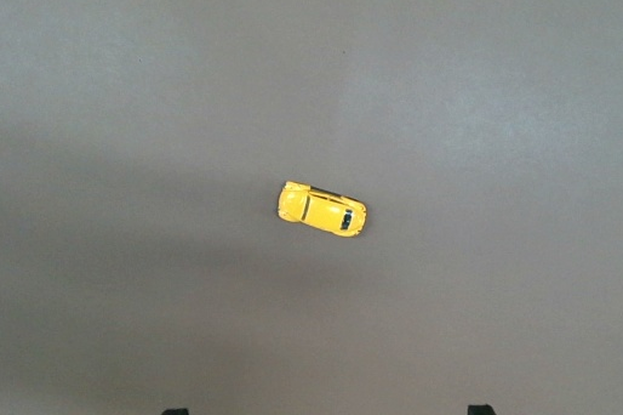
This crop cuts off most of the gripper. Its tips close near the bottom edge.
Query: Distance of the yellow beetle car located at (332, 212) from the gripper fingertips? Use a full sentence.
Result: The Euclidean distance from the gripper fingertips to the yellow beetle car located at (332, 212) is 38.9 cm.
